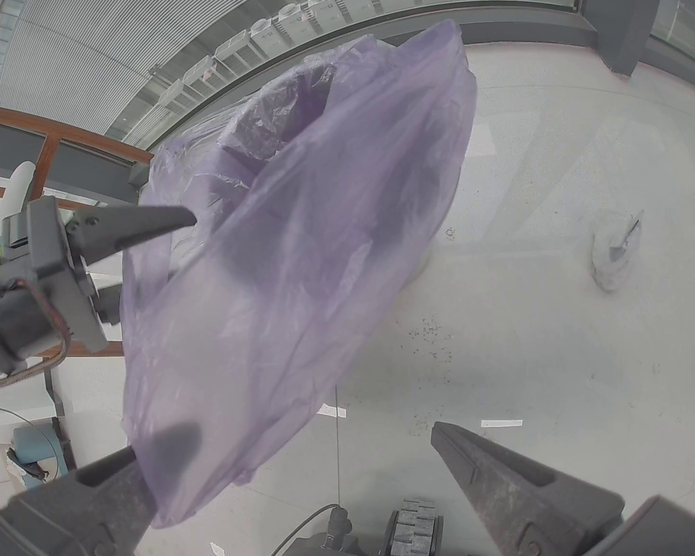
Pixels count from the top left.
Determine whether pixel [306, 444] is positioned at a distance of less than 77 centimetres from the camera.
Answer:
Yes.
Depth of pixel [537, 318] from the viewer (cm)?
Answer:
Around 30.5 centimetres.
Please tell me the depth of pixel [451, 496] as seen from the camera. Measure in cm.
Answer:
Around 29.7 centimetres.
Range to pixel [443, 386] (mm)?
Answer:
Around 335 millimetres.
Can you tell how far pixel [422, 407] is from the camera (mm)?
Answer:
Around 339 millimetres.
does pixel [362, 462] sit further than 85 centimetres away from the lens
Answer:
No.
